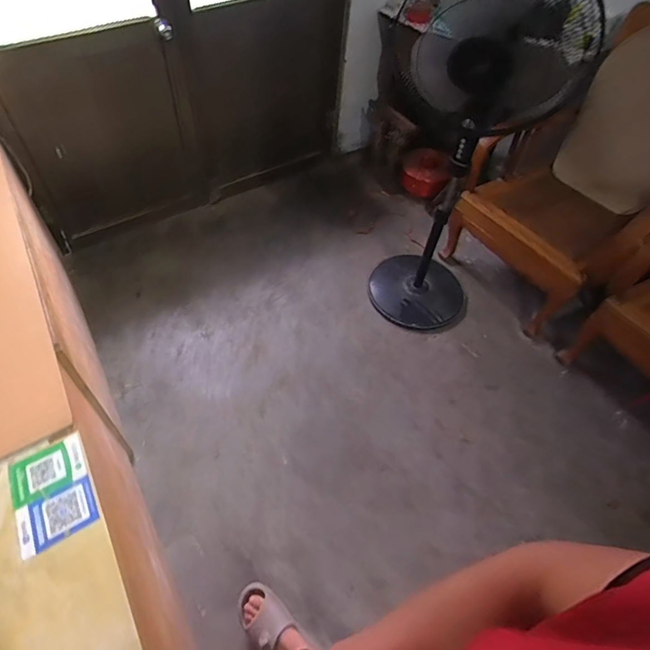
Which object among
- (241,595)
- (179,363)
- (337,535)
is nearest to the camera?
(241,595)

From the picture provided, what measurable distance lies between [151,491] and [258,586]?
16.29 inches

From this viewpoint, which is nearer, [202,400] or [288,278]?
[202,400]

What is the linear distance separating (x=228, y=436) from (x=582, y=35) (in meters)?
1.400

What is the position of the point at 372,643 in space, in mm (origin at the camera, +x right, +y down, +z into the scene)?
(42, 304, 452)

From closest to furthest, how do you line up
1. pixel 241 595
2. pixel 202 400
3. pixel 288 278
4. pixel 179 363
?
pixel 241 595 → pixel 202 400 → pixel 179 363 → pixel 288 278

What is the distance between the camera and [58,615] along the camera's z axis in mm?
618

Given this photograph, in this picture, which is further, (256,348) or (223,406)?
(256,348)

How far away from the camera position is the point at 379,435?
1.527 metres

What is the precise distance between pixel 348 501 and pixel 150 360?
0.887 m

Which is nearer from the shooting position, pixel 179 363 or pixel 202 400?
pixel 202 400

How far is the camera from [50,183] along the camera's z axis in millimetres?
1668

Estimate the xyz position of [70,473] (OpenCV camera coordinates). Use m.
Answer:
(-0.438, 0.252, 0.718)

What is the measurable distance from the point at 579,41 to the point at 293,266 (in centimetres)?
119.5

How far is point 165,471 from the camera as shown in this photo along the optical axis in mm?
1365

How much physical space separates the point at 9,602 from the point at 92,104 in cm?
169.3

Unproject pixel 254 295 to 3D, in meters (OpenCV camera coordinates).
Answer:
(-0.315, -0.134, 1.866)

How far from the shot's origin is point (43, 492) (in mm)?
700

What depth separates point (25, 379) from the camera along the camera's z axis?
2.730ft

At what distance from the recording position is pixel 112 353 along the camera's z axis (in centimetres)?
160.4

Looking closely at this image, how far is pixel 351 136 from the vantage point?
7.849ft

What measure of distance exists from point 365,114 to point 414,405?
5.040 feet

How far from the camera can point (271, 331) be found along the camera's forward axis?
1.808 meters
